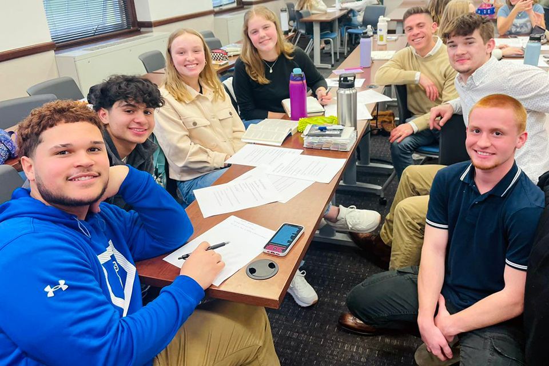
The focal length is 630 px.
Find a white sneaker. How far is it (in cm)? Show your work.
Pixel: (355, 220)
Endpoints: (326, 220), (381, 219)
Span in pixels = √((381 - 326)² + (220 - 219)²) = 55 px
Actual span ≈ 25.0 cm
Depth = focal length × actual span / span in pixels = 630 × 25.0 / 55 = 286.4 cm
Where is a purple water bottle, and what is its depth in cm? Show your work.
Pixel: (298, 95)
Endpoints: (297, 67), (298, 119)
Span in pixels = √((298 - 297)² + (119 - 67)²) = 52 px
Actual span ≈ 23.1 cm
Depth = focal length × actual span / span in pixels = 630 × 23.1 / 52 = 279.9 cm
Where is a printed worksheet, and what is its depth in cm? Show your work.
Pixel: (235, 247)
Endpoints: (166, 261), (273, 233)
Span in pixels = √((273 - 166)² + (261 - 233)²) = 111 px
Actual span ≈ 34.9 cm
Depth = focal length × actual span / span in pixels = 630 × 34.9 / 111 = 198.1 cm
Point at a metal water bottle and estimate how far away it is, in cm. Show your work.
Pixel: (346, 100)
Endpoints: (346, 74), (347, 126)
Span in pixels = √((347 - 346)² + (126 - 74)²) = 52 px
Actual span ≈ 21.6 cm
Depth = focal length × actual span / span in pixels = 630 × 21.6 / 52 = 261.7 cm
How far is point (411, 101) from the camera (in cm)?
321.0
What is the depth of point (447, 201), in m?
2.04
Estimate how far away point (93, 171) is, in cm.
171.3
